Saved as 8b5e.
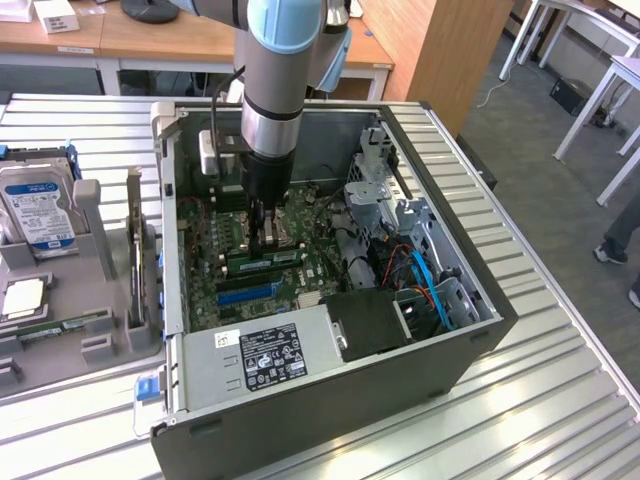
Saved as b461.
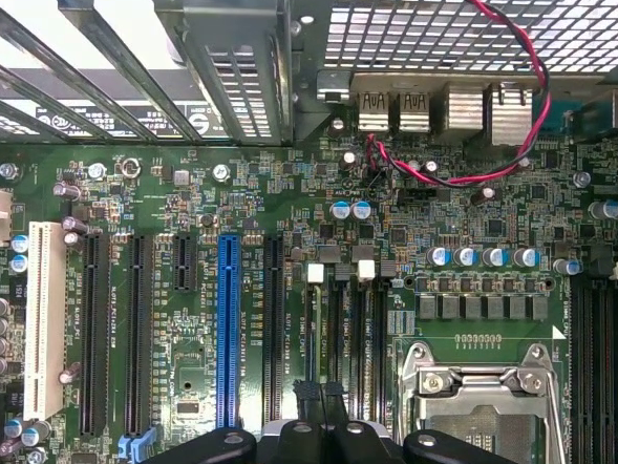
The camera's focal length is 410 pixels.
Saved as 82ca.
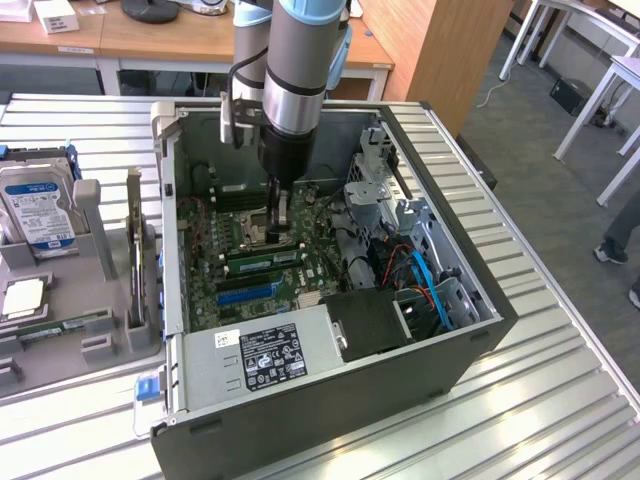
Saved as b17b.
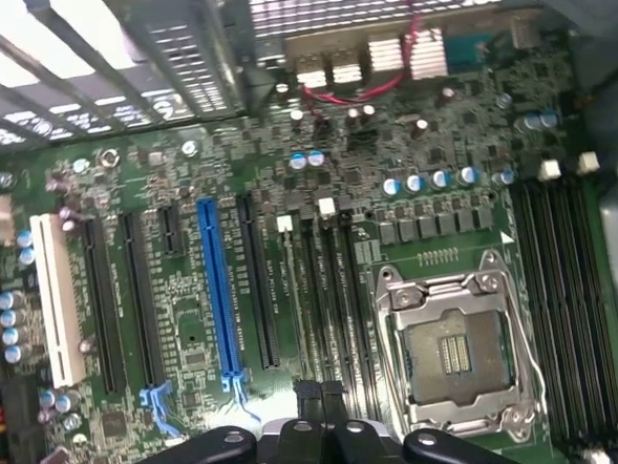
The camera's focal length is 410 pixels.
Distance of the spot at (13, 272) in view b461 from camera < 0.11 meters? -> No
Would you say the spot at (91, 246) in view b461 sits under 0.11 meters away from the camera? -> No
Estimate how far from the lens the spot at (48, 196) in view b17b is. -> 0.215 meters
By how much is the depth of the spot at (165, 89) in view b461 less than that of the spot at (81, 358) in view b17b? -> 0.076 meters
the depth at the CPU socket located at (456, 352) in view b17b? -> 0.216 meters
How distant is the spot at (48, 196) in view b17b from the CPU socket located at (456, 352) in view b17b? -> 0.231 meters
